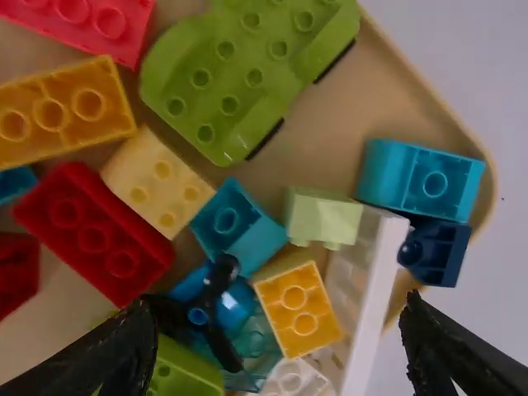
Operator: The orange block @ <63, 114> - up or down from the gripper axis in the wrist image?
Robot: Up, in the camera frame.
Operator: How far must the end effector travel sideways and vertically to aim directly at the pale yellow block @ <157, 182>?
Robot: Approximately 2.1 inches left and 0.6 inches up.
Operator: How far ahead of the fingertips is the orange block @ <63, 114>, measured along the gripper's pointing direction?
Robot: 2.8 inches or so.
